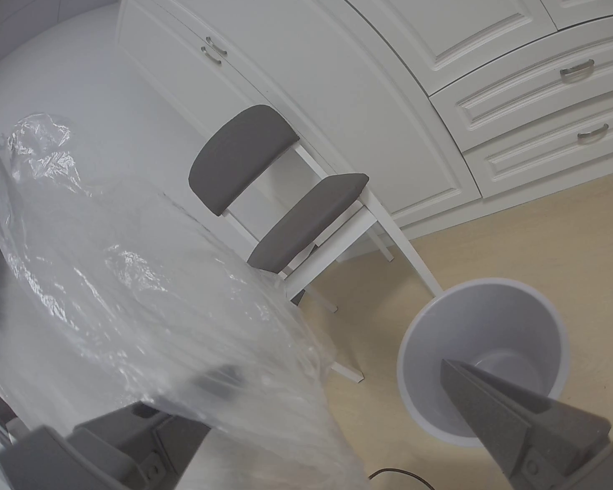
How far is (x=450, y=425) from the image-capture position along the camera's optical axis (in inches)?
7.06

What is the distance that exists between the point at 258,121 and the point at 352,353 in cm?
82.3

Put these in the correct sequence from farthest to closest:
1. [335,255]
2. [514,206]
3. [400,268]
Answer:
[400,268], [514,206], [335,255]

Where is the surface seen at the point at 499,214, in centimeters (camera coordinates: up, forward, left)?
(11.4, 55.0, -63.9)

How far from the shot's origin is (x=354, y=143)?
66.0cm

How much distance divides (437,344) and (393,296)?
0.400m

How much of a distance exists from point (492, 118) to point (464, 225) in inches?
15.25

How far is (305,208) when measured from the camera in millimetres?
526

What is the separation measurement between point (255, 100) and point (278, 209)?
1.671ft

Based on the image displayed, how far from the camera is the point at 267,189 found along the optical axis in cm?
100.1

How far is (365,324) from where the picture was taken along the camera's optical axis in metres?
0.712

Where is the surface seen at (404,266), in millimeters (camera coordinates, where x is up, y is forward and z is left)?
(-78, 771, -373)

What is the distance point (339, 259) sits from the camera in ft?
3.874

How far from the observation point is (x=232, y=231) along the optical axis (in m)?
1.113

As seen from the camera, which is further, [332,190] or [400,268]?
[400,268]

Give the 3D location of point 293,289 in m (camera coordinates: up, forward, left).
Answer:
(-0.091, 0.437, 0.027)

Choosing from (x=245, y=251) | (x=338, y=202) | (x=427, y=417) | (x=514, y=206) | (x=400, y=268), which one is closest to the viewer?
(x=427, y=417)

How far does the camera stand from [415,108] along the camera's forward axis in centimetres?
49.0

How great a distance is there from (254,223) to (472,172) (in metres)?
1.049

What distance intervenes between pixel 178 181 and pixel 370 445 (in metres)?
1.262

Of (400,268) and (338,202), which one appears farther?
(400,268)

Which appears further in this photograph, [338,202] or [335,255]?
[335,255]

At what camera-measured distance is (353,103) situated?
0.564 m
